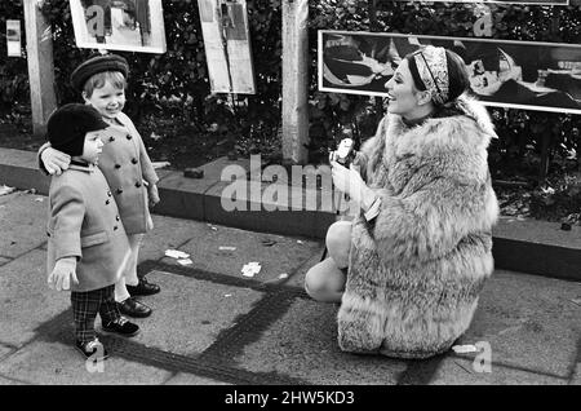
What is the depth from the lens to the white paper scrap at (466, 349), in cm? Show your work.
Edges: (452, 349), (477, 348)
Physical size parallel to the image plane: about 12.5 cm
Size in pixels = sqrt((477 - 452)^2 + (349 - 348)^2) = 25 px
Focal length: about 830 px
Depth = focal length * physical size / size in pixels = 830 * 12.5 / 25 = 415.0 cm
